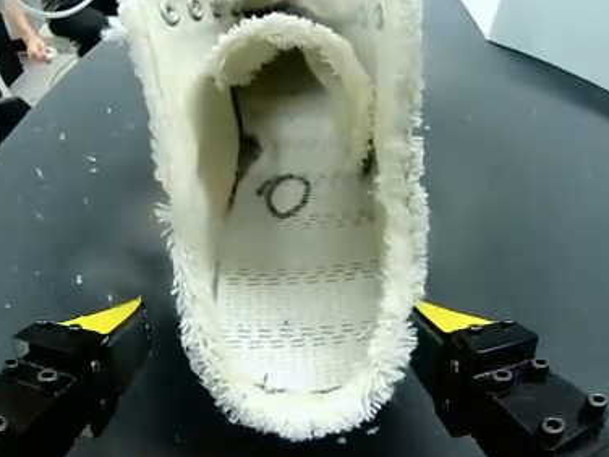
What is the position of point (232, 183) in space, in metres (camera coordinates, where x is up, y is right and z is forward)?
(0.018, -0.030, 0.140)

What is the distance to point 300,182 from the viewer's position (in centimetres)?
15.1

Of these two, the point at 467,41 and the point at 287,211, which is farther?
the point at 467,41

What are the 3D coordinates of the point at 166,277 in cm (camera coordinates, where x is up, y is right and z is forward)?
(-2.2, -5.7, 13.3)

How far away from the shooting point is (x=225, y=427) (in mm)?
105

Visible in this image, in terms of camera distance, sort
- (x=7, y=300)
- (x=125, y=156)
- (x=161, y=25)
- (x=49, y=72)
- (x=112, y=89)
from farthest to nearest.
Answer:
(x=49, y=72)
(x=112, y=89)
(x=125, y=156)
(x=7, y=300)
(x=161, y=25)

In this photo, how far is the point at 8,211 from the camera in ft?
0.46

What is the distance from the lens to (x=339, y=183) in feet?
0.50

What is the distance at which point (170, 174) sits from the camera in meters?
0.09

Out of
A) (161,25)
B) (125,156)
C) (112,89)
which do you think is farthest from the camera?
(112,89)

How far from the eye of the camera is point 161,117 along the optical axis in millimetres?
87

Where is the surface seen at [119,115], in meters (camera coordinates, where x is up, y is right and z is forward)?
(0.069, -0.117, 0.185)

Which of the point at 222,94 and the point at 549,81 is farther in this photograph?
the point at 549,81

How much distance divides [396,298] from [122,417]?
4.15 inches

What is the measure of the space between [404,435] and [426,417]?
0.036 ft

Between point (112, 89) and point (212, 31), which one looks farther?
point (112, 89)

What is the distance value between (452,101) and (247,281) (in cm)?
19.1

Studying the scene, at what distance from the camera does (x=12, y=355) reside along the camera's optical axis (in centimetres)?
10.2

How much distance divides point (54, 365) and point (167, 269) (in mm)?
75

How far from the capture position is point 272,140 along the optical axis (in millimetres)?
162

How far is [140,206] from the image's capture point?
15.0cm

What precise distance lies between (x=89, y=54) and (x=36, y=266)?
0.21 meters

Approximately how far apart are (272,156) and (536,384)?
13.9cm
